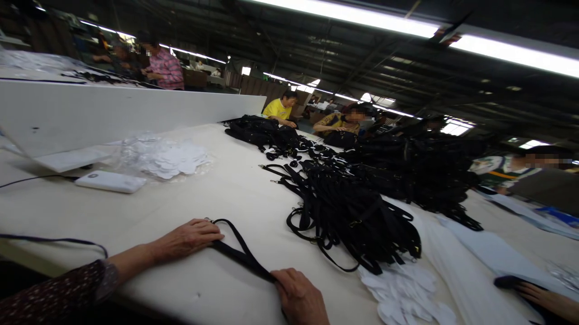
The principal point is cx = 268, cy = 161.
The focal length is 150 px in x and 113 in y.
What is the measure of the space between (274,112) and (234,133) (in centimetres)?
98.4

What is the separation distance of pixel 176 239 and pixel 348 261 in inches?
19.22

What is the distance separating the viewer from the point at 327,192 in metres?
0.623

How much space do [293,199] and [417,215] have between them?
698mm

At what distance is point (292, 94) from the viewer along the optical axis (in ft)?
5.669

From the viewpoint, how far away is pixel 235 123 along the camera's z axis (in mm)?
1057

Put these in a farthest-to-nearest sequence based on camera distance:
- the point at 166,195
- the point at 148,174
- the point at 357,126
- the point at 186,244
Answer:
1. the point at 357,126
2. the point at 148,174
3. the point at 166,195
4. the point at 186,244

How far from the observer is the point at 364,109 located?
1.378m

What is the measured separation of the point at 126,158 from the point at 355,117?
1.808m

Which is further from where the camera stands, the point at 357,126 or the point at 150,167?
the point at 357,126

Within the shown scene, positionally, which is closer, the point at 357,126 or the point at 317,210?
the point at 317,210

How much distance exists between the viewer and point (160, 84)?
6.299ft

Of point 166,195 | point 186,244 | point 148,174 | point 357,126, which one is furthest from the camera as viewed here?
point 357,126

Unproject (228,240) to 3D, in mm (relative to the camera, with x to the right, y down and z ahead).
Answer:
(-112, 291, 402)

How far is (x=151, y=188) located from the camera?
1.579ft

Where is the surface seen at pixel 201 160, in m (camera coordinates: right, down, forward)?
(-0.310, -0.011, 0.674)

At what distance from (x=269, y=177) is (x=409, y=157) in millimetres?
844

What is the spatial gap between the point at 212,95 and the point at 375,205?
1048 millimetres

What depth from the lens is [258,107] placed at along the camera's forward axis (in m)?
1.564

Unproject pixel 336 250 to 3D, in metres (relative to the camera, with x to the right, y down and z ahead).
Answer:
(0.211, 0.368, 0.449)

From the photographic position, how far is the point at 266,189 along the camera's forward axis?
62.5cm

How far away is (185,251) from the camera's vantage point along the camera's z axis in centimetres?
32.6
